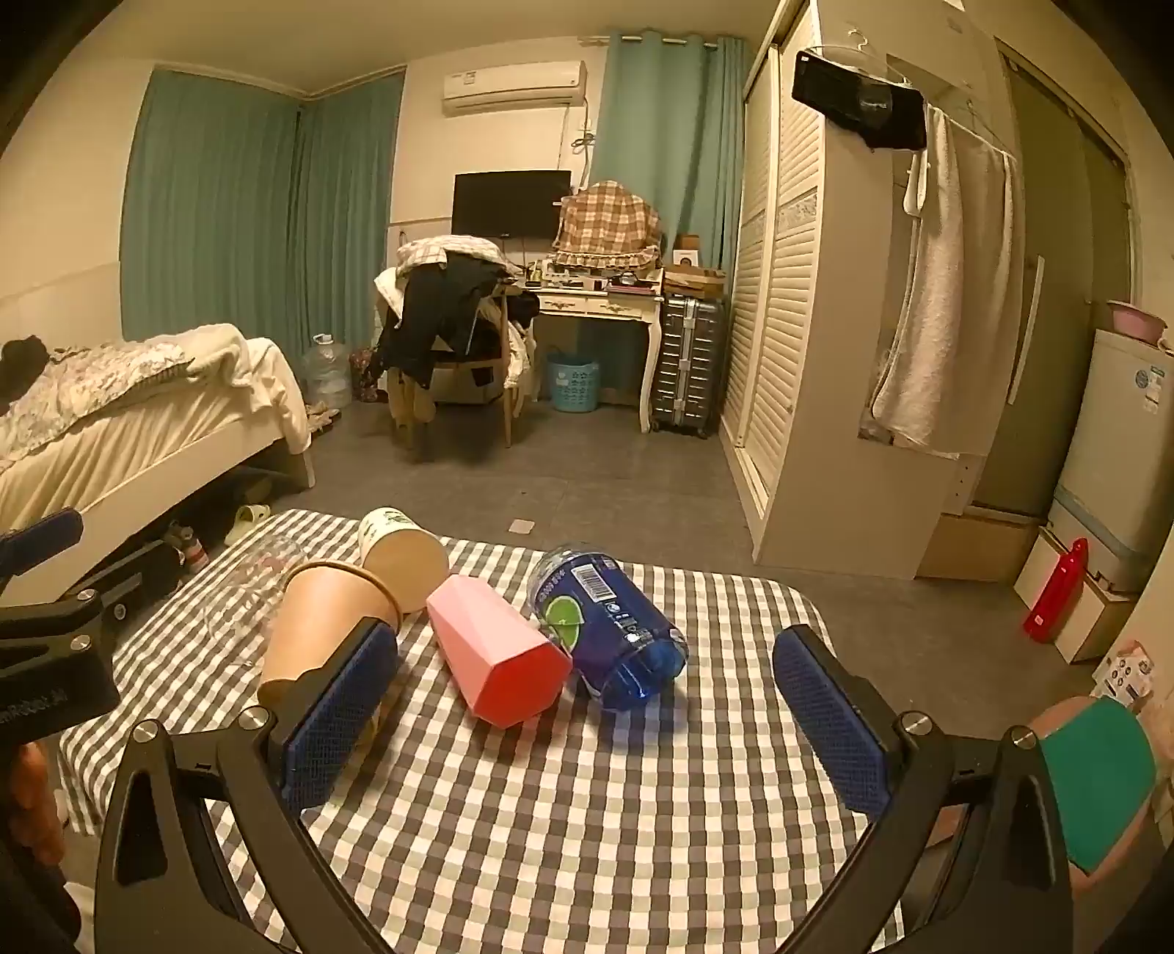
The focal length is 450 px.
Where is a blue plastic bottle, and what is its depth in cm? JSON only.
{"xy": [617, 632], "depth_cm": 24.5}
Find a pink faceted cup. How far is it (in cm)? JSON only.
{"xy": [500, 650], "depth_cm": 22.9}
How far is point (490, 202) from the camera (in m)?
2.22
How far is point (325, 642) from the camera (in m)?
0.20
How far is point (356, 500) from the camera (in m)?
1.46
